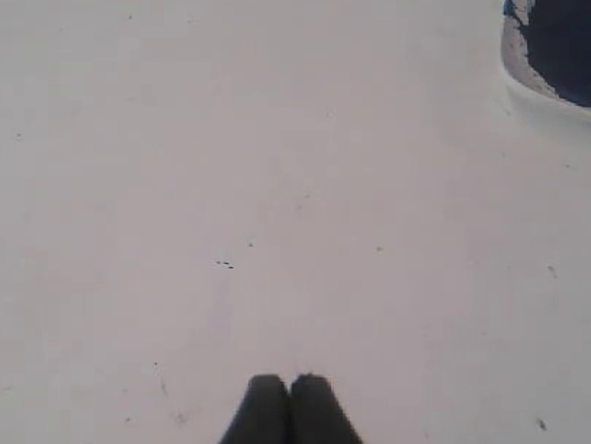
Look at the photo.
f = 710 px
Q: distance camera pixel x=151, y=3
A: 53.2 cm.
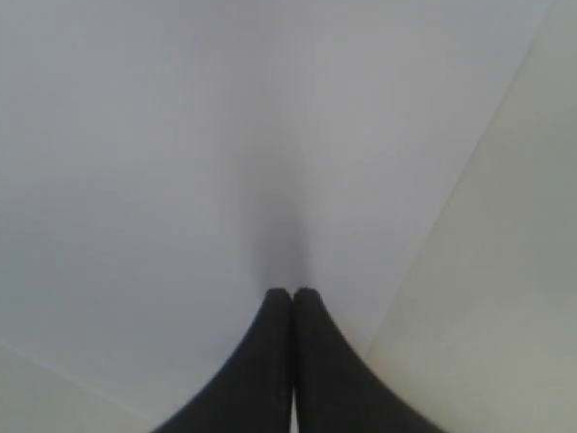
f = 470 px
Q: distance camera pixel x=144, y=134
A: 13.4 cm.
